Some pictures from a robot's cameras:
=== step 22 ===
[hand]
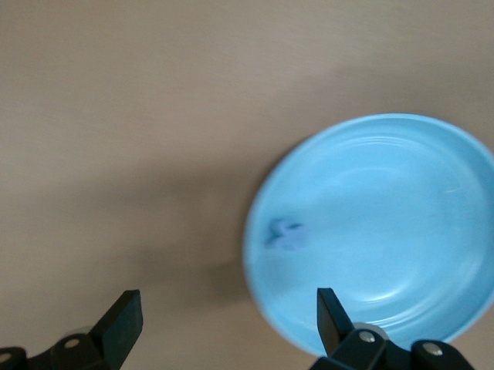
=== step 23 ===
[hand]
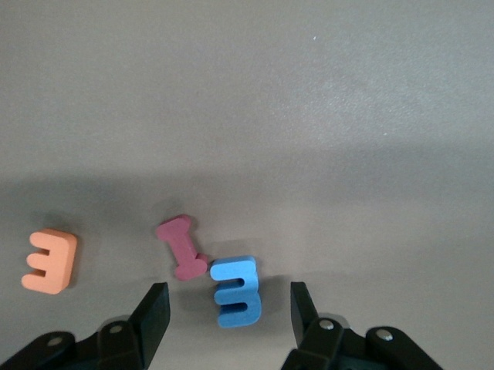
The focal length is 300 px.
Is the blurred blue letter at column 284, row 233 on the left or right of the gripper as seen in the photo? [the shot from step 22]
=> right
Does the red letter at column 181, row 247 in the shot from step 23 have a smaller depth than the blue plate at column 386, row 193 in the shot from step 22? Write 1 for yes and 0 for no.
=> 1
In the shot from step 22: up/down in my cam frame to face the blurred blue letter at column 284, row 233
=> up
